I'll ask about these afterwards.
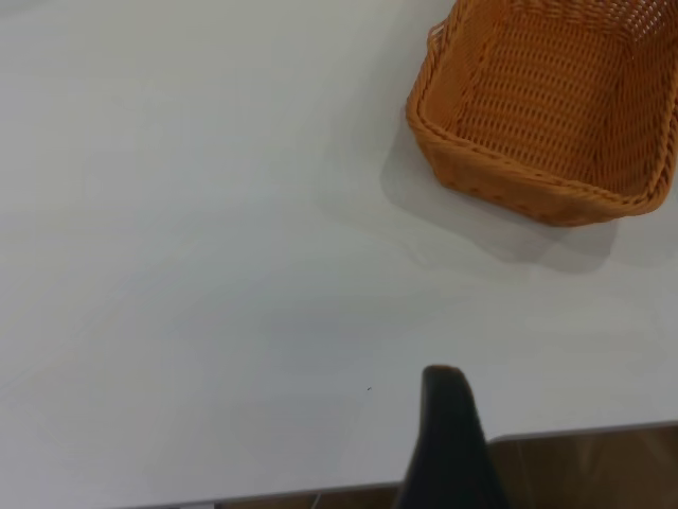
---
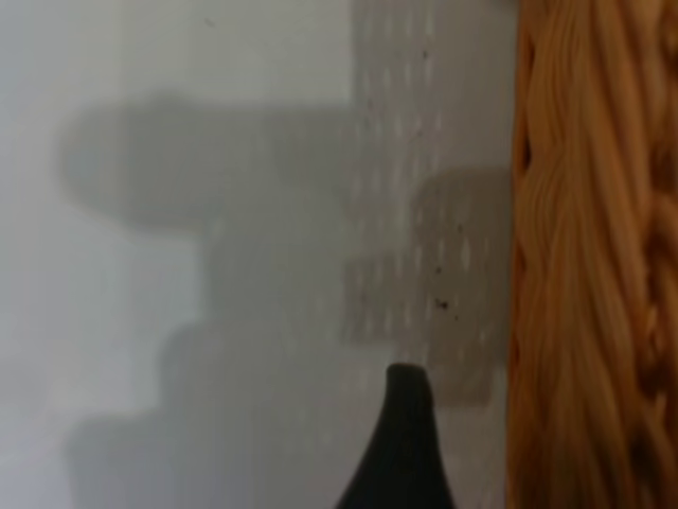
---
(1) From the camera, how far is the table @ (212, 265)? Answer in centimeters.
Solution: Close to 16.3 cm.
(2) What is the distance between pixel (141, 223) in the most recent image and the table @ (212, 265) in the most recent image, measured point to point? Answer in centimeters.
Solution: That's roughly 2.0 cm.
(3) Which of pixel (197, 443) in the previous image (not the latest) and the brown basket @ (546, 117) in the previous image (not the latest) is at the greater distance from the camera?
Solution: The brown basket @ (546, 117) in the previous image (not the latest), by depth.
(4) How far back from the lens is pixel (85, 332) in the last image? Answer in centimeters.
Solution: Roughly 15.9 cm from the viewpoint.
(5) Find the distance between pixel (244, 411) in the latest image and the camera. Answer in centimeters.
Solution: Depth: 16.6 cm.
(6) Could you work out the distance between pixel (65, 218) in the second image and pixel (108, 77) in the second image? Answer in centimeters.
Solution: My estimate is 3.6 cm.
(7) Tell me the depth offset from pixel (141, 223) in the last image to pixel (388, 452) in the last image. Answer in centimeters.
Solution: I'd say -6.7 cm.
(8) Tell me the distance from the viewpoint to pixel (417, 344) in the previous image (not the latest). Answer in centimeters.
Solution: Close to 49.5 cm.
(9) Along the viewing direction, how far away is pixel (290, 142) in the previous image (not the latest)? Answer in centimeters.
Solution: The camera is 57.7 cm from pixel (290, 142) in the previous image (not the latest).
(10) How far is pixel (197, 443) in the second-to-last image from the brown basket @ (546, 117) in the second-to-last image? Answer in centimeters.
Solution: They're about 40.5 cm apart.
